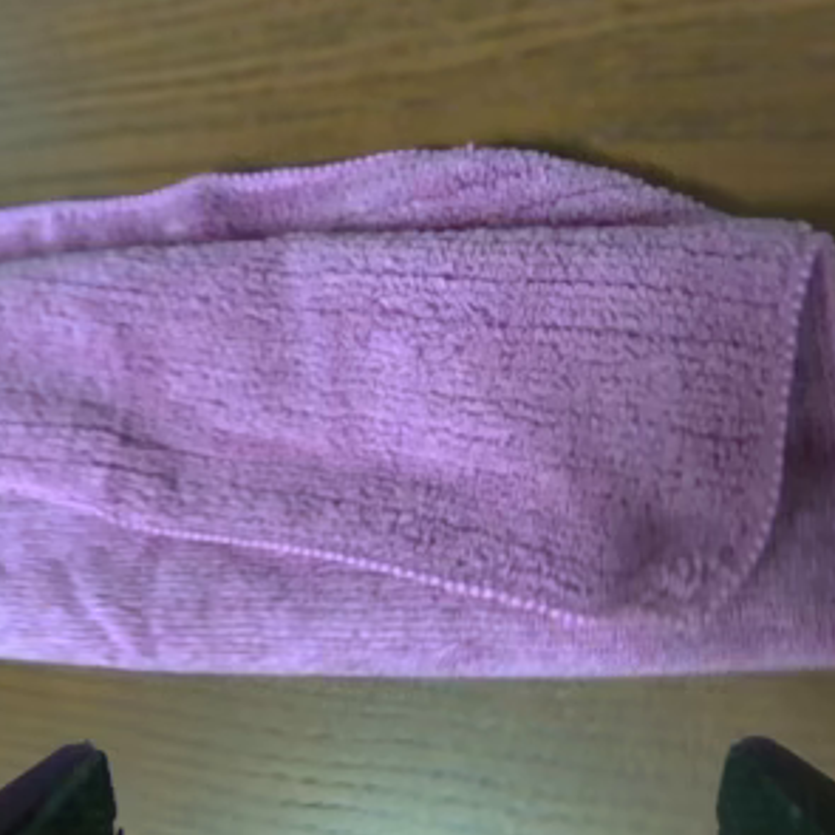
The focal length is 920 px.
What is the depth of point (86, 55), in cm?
26.9
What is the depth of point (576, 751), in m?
0.185
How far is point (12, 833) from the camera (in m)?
0.073
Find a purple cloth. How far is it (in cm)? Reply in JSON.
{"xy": [397, 411], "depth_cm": 19.1}
